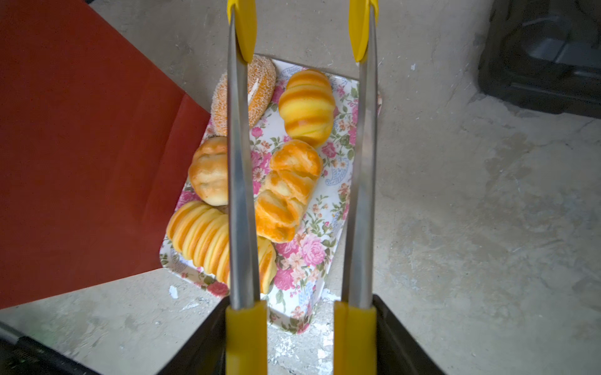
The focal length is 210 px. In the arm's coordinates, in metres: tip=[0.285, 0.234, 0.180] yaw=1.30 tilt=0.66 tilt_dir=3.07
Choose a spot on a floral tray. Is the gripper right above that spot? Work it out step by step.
Floral tray: pixel (303, 259)
Spot straight below the gripper: (321, 257)
Error right in the picture: about -0.021 m
Error up in the picture: about -0.004 m
Picture right, in the arm's axes = (cos(yaw), sin(yaw)) = (cos(1.30), sin(1.30)) = (0.267, 0.964)
Picture up, in the arm's axes = (-sin(yaw), cos(yaw)) = (-0.964, 0.267)
Move = error right * picture right + error up * picture up = -0.021 * (0.267, 0.964) + (-0.004) * (-0.964, 0.267) = (-0.002, -0.021) m
New position = tip + move = (0.285, 0.234) + (-0.002, -0.021) = (0.283, 0.213) m
Distance to move = sqrt((-0.002)^2 + (-0.021)^2) = 0.021 m
Lined up (within 0.02 m)? 0.021 >= 0.02, so no
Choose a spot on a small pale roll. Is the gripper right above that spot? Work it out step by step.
Small pale roll: pixel (261, 69)
Spot straight below the gripper: (321, 257)
Error right in the picture: about -0.069 m
Error up in the picture: about 0.215 m
Picture right, in the arm's axes = (cos(yaw), sin(yaw)) = (cos(1.30), sin(1.30)) = (0.267, 0.964)
Picture up, in the arm's axes = (-sin(yaw), cos(yaw)) = (-0.964, 0.267)
Move = error right * picture right + error up * picture up = -0.069 * (0.267, 0.964) + 0.215 * (-0.964, 0.267) = (-0.226, -0.009) m
New position = tip + move = (0.285, 0.234) + (-0.226, -0.009) = (0.059, 0.225) m
Distance to move = sqrt((-0.226)^2 + (-0.009)^2) = 0.226 m
Lined up (within 0.02 m)? 0.226 >= 0.02, so no
